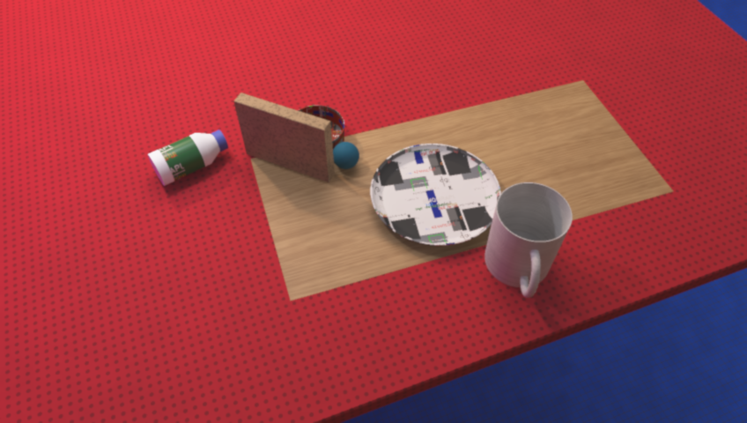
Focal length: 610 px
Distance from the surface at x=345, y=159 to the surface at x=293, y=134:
3.4 inches
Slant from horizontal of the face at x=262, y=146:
90°
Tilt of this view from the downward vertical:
37°
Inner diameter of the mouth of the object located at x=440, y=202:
7.0 inches
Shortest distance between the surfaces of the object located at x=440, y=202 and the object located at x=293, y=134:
2.4 inches
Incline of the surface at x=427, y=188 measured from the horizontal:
0°
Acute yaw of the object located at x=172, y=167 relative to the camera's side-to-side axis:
35°
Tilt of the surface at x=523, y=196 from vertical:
1°
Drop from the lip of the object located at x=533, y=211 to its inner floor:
3.9 inches
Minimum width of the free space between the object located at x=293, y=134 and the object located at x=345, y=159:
0.2 inches
